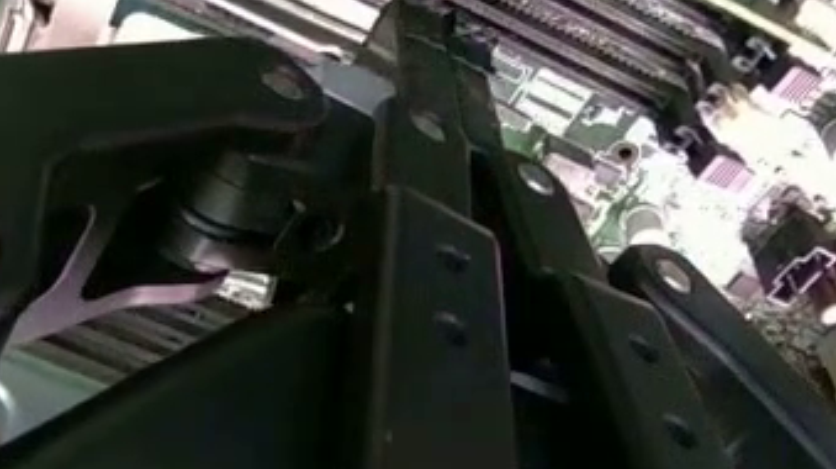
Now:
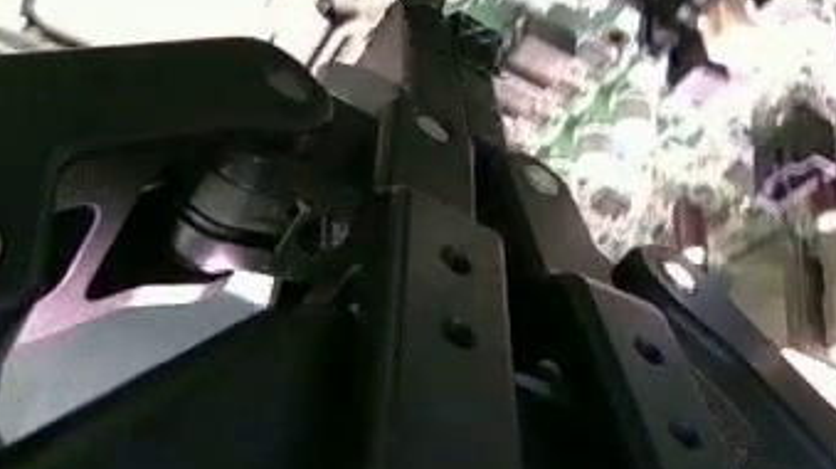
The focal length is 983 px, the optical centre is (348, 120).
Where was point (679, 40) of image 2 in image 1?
[696, 134]
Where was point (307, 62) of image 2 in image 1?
hidden
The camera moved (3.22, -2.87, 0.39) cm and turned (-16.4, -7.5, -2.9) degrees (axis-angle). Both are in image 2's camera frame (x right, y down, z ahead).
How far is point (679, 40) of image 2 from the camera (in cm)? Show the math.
Match in image 1: (696, 134)
Lens distortion: small
Corrected for the turn = (696, 134) rotated by (16.4, 7.5, 2.9) degrees = (872, -139)
Disparity in x = 872 - 679 = 193 px
Pixels from centre = 872 - 348 = 524 px
Depth = (focal length * move right - pixels from centre * move ahead) / disparity = (983 * 3.22 - 524 * 0.39) / 193 = (3165.26 - 204.36) / 193 = 2960.9 / 193 = 15.3 cm
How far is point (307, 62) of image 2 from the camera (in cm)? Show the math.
Match in image 1: hidden, so can't triangulate
Depth ≈ 19.0 cm
